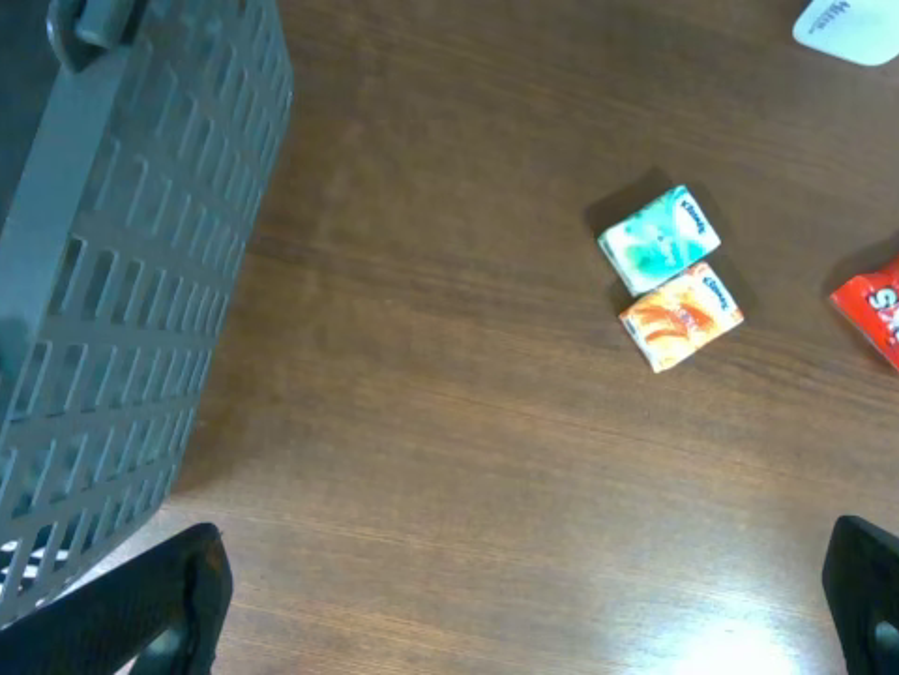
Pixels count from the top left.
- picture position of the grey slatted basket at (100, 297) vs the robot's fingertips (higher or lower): higher
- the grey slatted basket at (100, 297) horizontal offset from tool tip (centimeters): left by 15.9
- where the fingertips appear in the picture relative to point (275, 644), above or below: above
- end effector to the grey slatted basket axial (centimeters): 13.6
